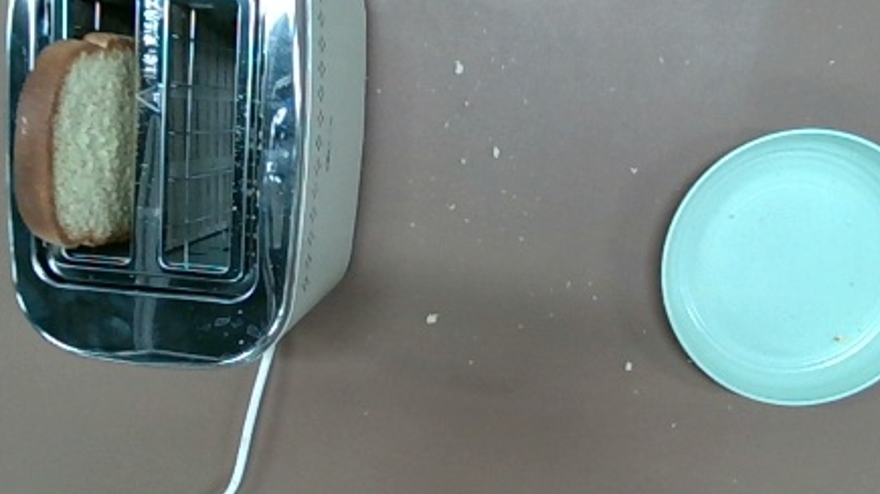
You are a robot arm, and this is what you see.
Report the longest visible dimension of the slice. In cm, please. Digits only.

9.7

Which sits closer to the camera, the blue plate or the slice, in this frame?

slice

